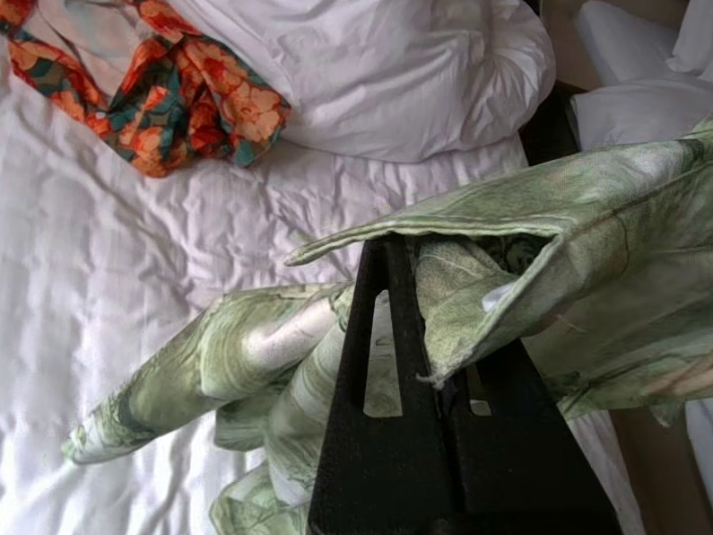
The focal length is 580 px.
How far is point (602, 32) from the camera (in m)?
1.918
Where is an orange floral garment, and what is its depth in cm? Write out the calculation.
Location: (146, 71)
Edges: (85, 125), (174, 9)
Size in the image = √((174 − 85)² + (125 − 9)²) = 146 px
True size ≈ 21.7 cm
Depth = focal length × true size / size in the image = 580 × 21.7 / 146 = 86.2 cm
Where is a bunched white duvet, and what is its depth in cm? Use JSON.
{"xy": [370, 44], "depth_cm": 90.5}
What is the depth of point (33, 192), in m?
0.742
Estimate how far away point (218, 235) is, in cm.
83.7
